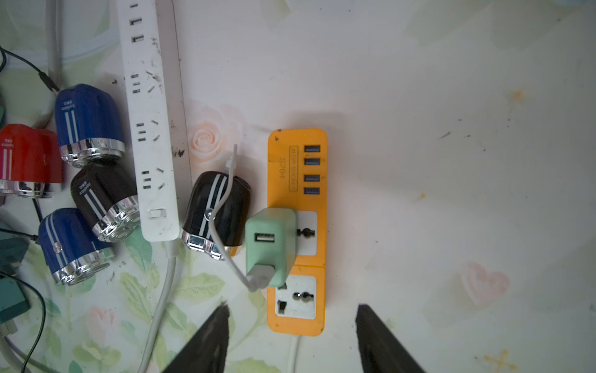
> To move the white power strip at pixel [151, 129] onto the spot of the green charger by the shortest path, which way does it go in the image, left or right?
right
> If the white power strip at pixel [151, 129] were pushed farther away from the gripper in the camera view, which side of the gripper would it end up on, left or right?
left
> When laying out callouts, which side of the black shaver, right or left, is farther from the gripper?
left
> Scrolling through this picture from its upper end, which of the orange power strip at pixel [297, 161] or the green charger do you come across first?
the orange power strip
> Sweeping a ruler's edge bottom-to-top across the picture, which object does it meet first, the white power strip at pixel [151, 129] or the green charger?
the green charger
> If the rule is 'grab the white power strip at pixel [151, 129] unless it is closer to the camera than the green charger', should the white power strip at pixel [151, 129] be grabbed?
yes
